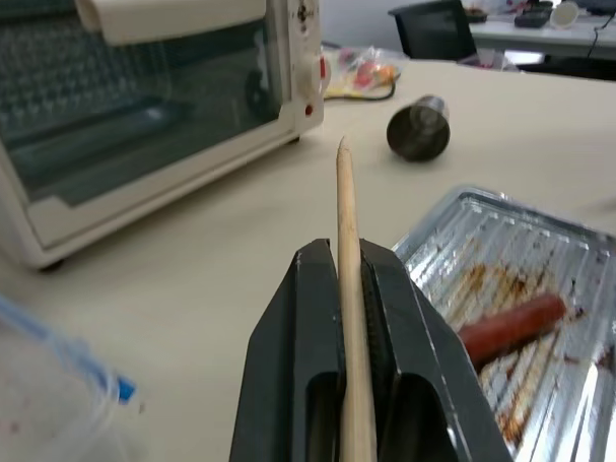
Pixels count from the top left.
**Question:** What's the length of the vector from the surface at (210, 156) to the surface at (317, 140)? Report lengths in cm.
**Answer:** ~17.7 cm

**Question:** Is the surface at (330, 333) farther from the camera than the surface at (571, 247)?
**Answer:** No.

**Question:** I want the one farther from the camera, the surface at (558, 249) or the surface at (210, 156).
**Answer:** The more distant is the surface at (210, 156).

